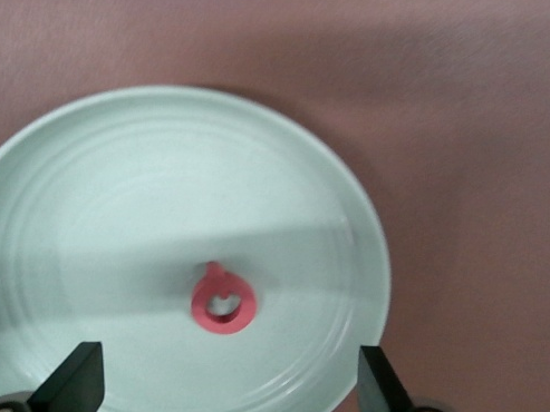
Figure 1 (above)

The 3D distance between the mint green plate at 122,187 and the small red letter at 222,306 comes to 8.0 centimeters.
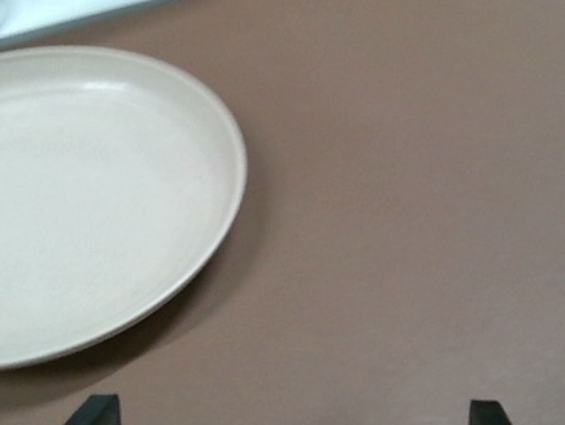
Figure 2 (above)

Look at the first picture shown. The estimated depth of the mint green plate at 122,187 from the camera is 20.0 centimeters.
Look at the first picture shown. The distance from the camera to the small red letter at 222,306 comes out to 22.6 centimeters.
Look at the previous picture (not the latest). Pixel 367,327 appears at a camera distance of 22.0 centimeters.
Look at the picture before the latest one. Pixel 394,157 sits 21.0 centimeters from the camera.
